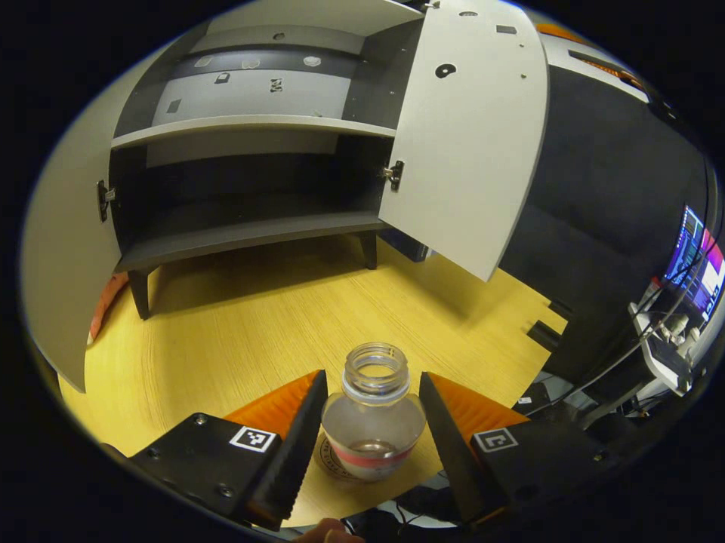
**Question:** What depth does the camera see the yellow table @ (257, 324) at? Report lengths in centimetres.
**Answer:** About 29.4 cm.

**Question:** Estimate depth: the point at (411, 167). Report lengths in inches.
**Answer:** About 12.3 in.

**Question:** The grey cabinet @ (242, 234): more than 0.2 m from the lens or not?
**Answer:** Yes.

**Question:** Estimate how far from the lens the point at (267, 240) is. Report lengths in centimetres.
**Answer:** About 30.4 cm.

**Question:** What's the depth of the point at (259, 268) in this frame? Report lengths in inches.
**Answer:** About 16.2 in.

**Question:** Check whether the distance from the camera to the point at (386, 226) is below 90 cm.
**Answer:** Yes.

